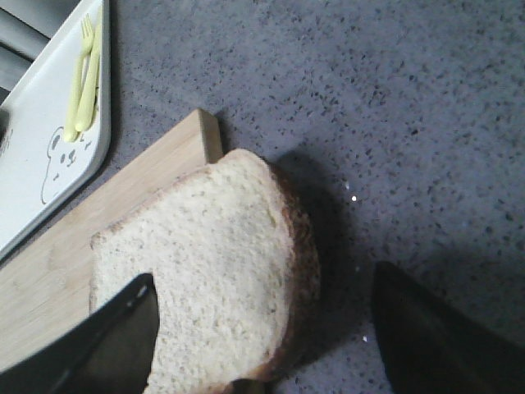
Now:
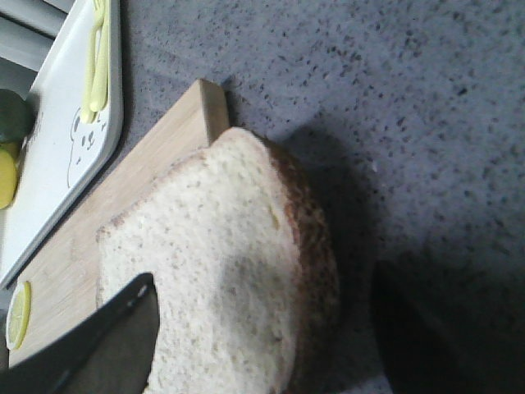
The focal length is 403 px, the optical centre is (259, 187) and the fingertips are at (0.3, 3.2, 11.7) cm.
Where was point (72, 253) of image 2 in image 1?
[50, 262]
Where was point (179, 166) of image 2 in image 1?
[184, 178]
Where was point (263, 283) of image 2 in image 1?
[261, 269]
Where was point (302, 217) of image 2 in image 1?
[295, 218]
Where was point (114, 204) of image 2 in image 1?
[102, 216]
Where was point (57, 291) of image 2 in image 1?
[29, 300]
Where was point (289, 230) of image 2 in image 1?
[285, 227]
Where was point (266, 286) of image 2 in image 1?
[264, 270]
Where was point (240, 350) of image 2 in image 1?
[239, 323]
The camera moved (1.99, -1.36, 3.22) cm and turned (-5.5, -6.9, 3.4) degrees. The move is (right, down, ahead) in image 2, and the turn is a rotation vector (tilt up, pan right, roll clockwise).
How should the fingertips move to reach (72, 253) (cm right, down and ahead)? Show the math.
In image 1: (50, 262)
Lens distortion: small
With the camera's turn undone = (50, 262) rotated by (5.5, 6.9, -3.4) degrees = (114, 230)
Parallax in x = 114 − 72 = 42 px
Pixels from centre = 114 − 259 = -145 px
Depth = (focal length × move right − pixels from centre × move ahead) ÷ parallax = (403 × 1.99 − (-145) × 3.22) ÷ 42 = (801.97 − (-466.9)) ÷ 42 = 1268.87 ÷ 42 = 30.2 cm
Right of the camera = (x − centre x) × depth ÷ focal length = (72 − 259) × 30.2 ÷ 403 = -14.0 cm
Down from the camera = (y − centre y) × depth ÷ focal length = (253 − 187) × 30.2 ÷ 403 = 4.9 cm
From the fingertips = (right, down, depth) − fingertips = (-14.0, 4.9, 30.2) − (0.3, 3.2, 11.7) = (-14.3, 1.7, 18.5) cm
Is that point where the fingertips would close? no
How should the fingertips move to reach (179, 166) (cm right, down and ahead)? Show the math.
In image 1: (184, 178)
Lens distortion: small
With the camera's turn undone = (184, 178) rotated by (5.5, 6.9, -3.4) degrees = (232, 143)
Parallax in x = 232 − 179 = 53 px
Pixels from centre = 232 − 259 = -27 px
Depth = (focal length × move right − pixels from centre × move ahead) ÷ parallax = (403 × 1.99 − (-27) × 3.22) ÷ 53 = (801.97 − (-86.94)) ÷ 53 = 888.91 ÷ 53 = 16.8 cm
Right of the camera = (x − centre x) × depth ÷ focal length = (179 − 259) × 16.8 ÷ 403 = -3.3 cm
Down from the camera = (y − centre y) × depth ÷ focal length = (166 − 187) × 16.8 ÷ 403 = -0.9 cm
From the fingertips = (right, down, depth) − fingertips = (-3.3, -0.9, 16.8) − (0.3, 3.2, 11.7) = (-3.6, -4.1, 5.1) cm
Is that point where the fingertips would close? no
